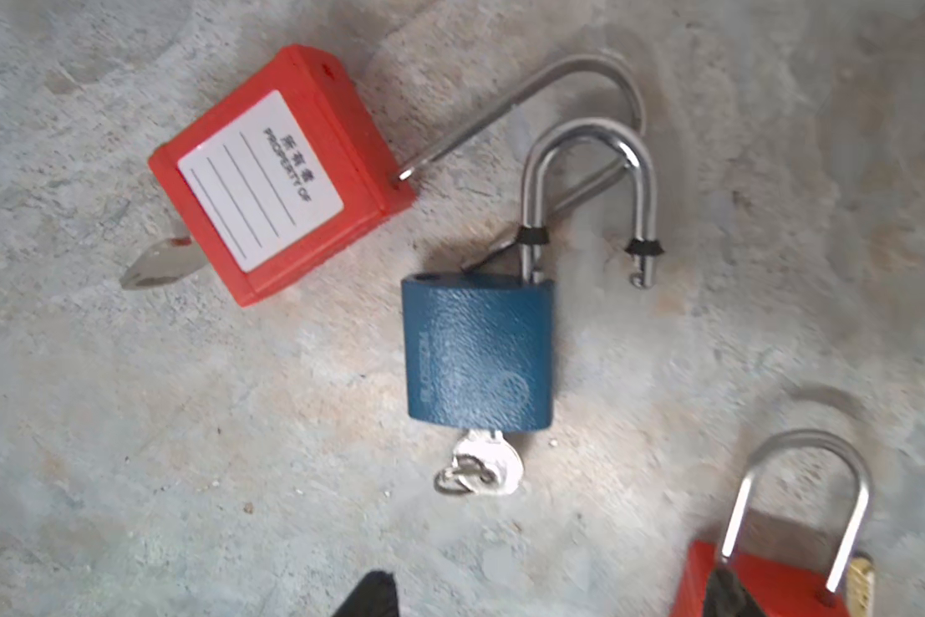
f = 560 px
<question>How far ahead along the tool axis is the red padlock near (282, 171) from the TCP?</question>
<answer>6.1 cm</answer>
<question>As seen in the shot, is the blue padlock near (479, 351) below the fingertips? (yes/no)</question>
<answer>No</answer>
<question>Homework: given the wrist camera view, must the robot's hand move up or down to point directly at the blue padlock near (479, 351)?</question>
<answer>Up</answer>
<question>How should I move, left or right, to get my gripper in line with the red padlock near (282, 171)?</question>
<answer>Left</answer>
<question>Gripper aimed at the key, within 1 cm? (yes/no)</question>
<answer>No</answer>
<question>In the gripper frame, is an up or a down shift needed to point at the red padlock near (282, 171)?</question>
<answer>Up</answer>
